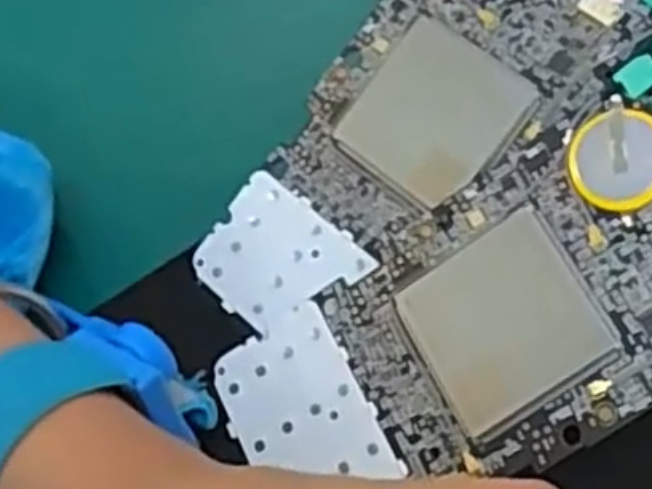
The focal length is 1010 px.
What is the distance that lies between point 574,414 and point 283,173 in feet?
0.333

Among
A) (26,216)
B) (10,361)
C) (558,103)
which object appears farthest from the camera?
(26,216)

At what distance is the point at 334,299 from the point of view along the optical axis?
253 mm

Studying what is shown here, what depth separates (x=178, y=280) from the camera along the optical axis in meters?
0.280

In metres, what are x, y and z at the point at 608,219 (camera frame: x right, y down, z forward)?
(0.065, -0.006, 0.225)

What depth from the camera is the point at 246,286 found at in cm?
26.9

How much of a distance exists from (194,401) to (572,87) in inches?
4.64

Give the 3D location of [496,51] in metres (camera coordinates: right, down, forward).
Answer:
(0.043, -0.049, 0.251)

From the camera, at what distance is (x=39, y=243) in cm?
27.6

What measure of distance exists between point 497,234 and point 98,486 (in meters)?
0.103

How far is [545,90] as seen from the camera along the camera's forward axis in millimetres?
243

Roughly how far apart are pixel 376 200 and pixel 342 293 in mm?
25

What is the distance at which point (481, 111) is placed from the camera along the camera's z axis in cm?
24.8

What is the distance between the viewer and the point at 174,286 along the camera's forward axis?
28.0cm

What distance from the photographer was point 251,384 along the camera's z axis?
0.258 m

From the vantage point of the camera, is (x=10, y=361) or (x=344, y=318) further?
(x=344, y=318)

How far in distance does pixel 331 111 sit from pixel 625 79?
0.259 feet

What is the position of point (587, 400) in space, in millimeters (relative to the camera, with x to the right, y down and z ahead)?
(58, 34, 219)

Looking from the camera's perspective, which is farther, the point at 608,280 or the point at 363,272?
the point at 363,272

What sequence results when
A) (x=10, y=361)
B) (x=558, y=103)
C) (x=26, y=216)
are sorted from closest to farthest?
(x=10, y=361), (x=558, y=103), (x=26, y=216)

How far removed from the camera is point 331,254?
261 mm

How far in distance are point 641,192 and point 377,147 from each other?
0.232 ft
